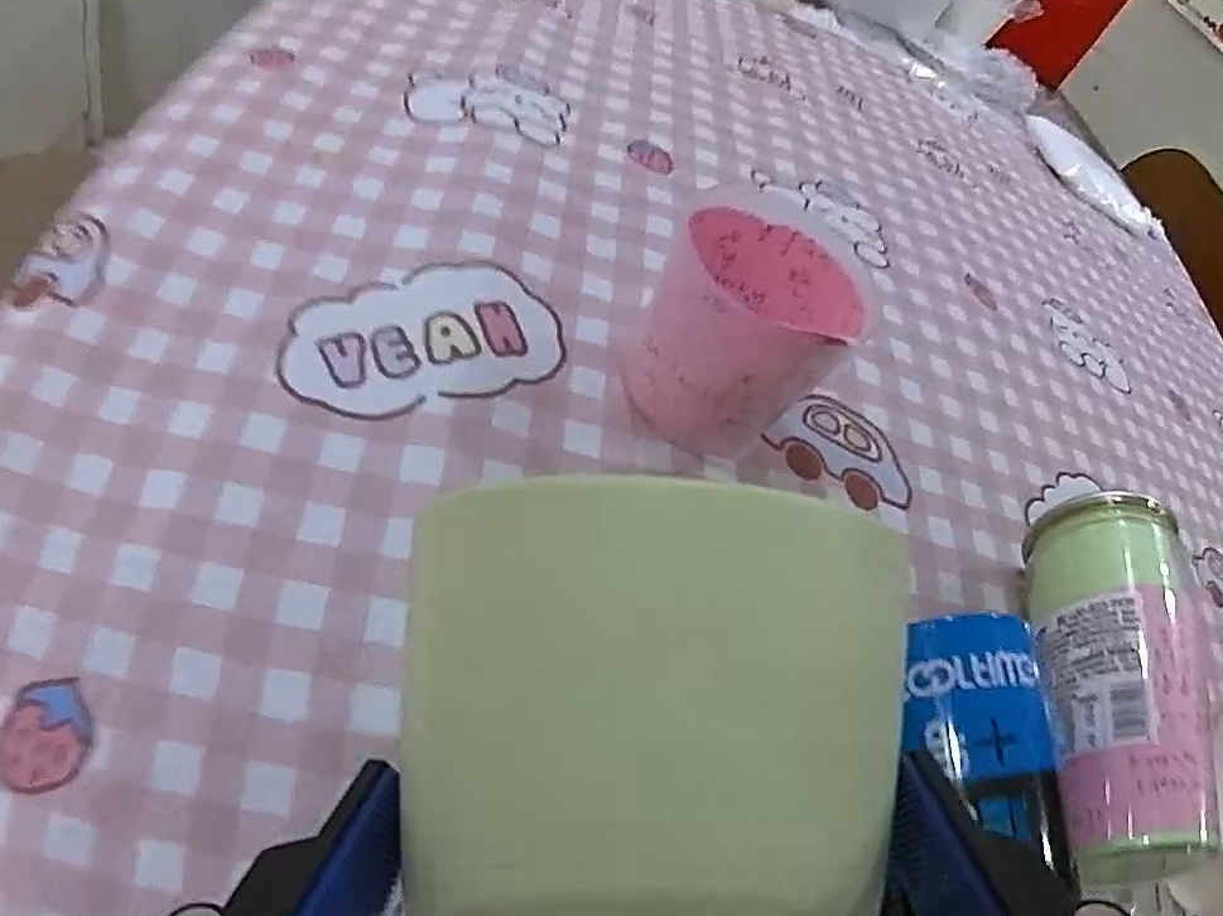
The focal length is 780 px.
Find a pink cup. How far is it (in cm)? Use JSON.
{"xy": [759, 303], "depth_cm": 21.9}
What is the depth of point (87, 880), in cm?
13.6
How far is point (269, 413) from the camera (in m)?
0.206
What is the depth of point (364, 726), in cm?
18.1
